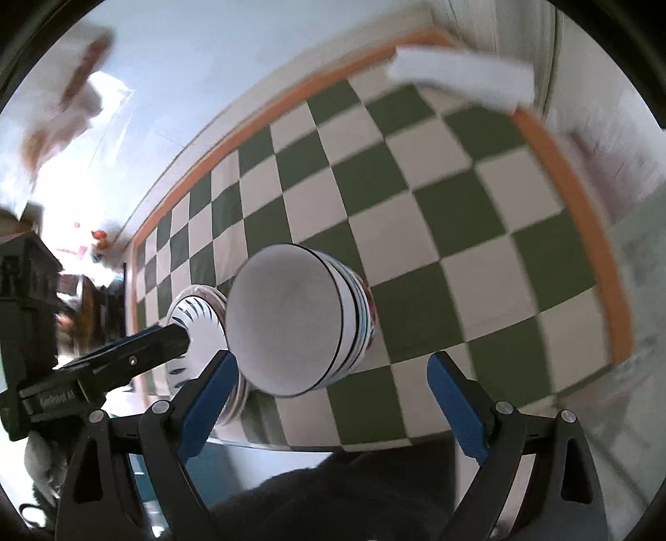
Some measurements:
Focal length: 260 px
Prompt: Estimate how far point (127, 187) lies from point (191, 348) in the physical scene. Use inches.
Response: 17.6 inches.

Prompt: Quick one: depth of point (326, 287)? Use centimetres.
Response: 16.5 centimetres.

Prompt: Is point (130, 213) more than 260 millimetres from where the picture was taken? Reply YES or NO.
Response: YES.

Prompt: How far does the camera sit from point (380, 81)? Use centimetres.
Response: 28.0 centimetres.

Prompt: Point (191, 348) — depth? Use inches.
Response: 13.7 inches.

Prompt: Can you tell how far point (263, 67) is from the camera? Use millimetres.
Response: 312 millimetres.

